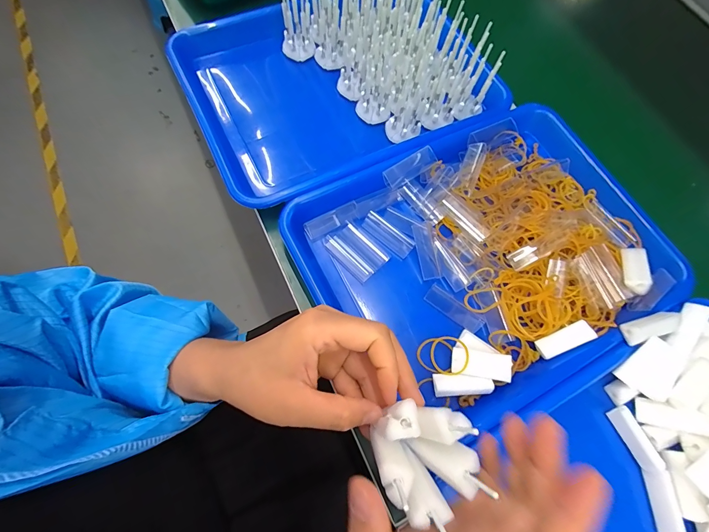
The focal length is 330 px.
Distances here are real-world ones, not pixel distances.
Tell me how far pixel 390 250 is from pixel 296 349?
0.166m

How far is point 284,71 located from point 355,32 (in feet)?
0.319

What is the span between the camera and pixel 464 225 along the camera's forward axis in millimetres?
336

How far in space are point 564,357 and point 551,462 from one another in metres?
0.138

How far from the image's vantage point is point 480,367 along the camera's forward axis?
10.77 inches

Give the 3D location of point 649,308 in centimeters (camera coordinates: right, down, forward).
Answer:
(26.4, 3.8, 30.1)

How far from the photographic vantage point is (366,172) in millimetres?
329

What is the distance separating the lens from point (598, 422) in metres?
0.297

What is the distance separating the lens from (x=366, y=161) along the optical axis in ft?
1.088

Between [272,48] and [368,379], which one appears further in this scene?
[272,48]

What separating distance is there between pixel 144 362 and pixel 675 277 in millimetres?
464

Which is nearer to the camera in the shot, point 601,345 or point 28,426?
point 28,426

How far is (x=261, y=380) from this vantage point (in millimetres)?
197

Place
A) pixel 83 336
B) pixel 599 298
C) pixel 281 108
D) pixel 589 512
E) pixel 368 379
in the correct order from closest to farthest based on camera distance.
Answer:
pixel 589 512 < pixel 368 379 < pixel 83 336 < pixel 599 298 < pixel 281 108

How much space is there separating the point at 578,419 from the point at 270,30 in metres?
0.533

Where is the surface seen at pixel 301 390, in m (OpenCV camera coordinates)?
(-0.031, 0.072, 0.196)

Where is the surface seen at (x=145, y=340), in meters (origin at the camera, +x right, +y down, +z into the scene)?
(-0.157, 0.056, 0.251)

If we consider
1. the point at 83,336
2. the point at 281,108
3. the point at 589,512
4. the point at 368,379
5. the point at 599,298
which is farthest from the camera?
the point at 281,108

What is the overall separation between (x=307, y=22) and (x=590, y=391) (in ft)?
1.584

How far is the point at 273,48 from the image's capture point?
0.416 m

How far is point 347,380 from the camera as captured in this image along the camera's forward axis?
0.764 feet

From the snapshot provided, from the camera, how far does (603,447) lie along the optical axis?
0.293 m

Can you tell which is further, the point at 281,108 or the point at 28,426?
the point at 281,108
